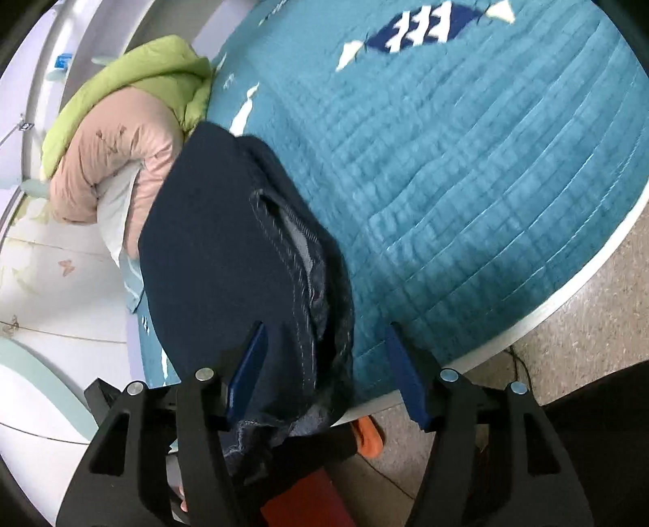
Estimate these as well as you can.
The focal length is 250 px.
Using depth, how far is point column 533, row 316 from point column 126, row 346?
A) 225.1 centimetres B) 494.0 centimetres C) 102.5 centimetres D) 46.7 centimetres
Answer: C) 102.5 centimetres
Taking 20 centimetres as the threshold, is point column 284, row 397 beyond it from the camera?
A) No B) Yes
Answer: A) No
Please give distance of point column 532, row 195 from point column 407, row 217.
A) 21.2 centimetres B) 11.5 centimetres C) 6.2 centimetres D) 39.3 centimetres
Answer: C) 6.2 centimetres
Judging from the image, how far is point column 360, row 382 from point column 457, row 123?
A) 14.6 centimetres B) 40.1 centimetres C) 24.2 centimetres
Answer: A) 14.6 centimetres
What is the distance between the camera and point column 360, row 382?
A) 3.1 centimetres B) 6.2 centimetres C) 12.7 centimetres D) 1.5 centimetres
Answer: C) 12.7 centimetres
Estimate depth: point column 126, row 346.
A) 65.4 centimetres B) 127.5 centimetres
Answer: A) 65.4 centimetres
